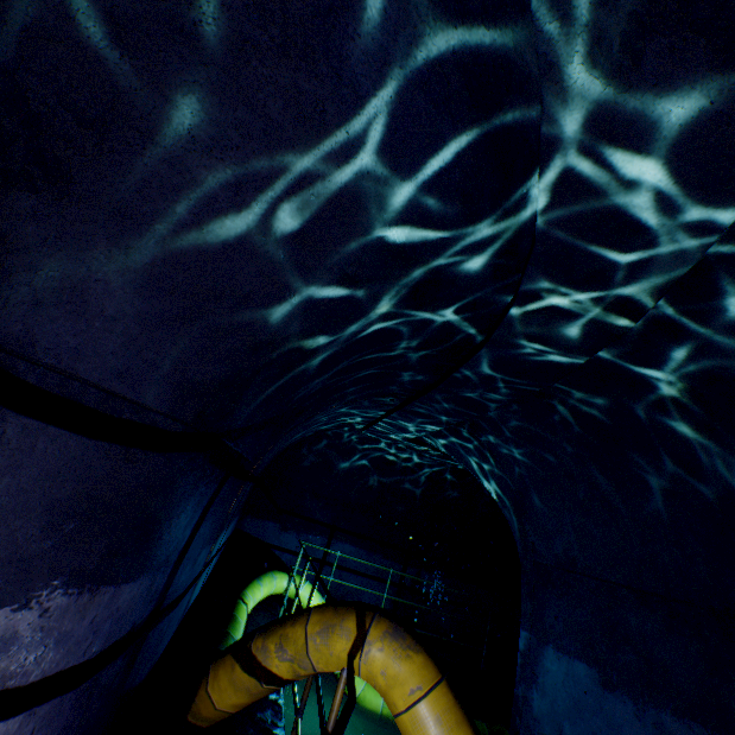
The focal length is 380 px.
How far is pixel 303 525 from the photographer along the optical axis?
372 inches

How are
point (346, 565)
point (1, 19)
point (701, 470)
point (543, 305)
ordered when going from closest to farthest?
point (1, 19) → point (543, 305) → point (701, 470) → point (346, 565)

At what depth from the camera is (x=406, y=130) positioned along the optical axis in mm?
1703

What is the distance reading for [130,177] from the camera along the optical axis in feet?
5.11

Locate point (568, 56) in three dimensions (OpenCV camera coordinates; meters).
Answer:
(0.72, -1.12, 1.37)

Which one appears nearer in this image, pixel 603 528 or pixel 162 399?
pixel 162 399

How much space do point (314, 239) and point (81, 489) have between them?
5.46ft

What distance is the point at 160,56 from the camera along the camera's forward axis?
1.39m

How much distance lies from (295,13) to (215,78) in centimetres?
37

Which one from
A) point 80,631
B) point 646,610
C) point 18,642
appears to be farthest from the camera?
point 646,610

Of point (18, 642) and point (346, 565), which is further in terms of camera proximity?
point (346, 565)

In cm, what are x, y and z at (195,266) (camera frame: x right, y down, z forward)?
(-83, -48, 182)

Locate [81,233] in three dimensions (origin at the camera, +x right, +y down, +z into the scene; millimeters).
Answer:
(-1192, -557, 1576)

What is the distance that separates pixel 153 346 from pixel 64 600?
1269mm

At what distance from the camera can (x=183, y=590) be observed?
351 centimetres

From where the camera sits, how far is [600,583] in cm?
453

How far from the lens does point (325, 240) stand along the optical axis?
6.71 feet

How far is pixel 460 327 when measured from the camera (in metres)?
3.32

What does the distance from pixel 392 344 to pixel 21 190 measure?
2596mm

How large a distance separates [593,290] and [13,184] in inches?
116

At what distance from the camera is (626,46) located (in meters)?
1.30

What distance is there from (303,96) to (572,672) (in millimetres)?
6253

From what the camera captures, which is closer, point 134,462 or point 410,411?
point 134,462
